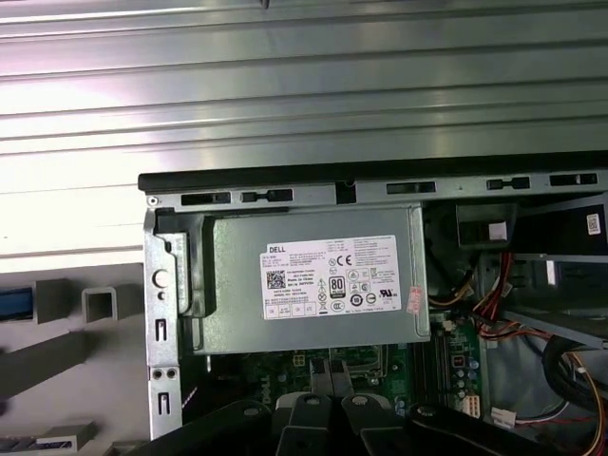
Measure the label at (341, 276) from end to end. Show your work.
Physical size ≈ 7.8 cm
Endpoints: (261, 282), (398, 272)
Size in the image = √((398 − 261)² + (282 − 272)²) = 137 px
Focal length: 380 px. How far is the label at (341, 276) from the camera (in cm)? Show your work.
Distance = focal length × physical size ÷ size in the image = 380 × 7.8 ÷ 137 = 21.6 cm
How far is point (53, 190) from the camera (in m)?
0.371
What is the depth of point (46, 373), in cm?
30.4
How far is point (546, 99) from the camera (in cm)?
38.1
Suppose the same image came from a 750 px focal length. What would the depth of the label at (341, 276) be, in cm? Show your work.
Distance = focal length × physical size ÷ size in the image = 750 × 7.8 ÷ 137 = 42.7 cm
